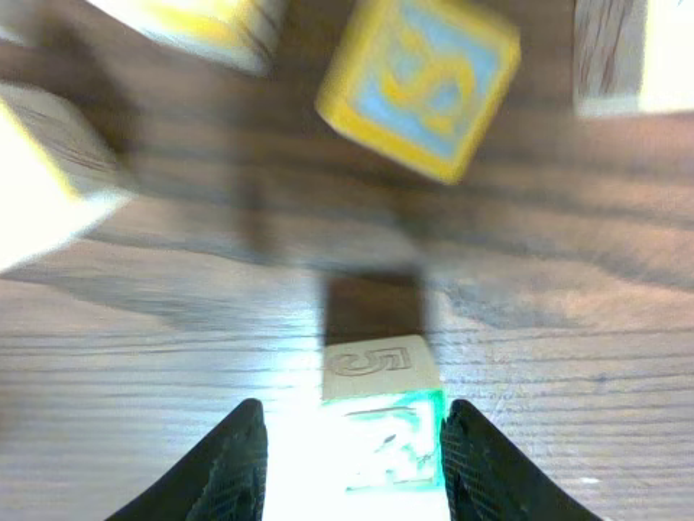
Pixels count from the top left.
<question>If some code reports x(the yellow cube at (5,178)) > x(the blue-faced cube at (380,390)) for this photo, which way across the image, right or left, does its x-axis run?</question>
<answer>Left</answer>
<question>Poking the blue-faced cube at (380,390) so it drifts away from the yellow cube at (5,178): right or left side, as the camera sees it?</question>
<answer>Left</answer>
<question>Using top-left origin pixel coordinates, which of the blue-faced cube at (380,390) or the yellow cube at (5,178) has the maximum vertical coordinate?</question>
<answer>The blue-faced cube</answer>
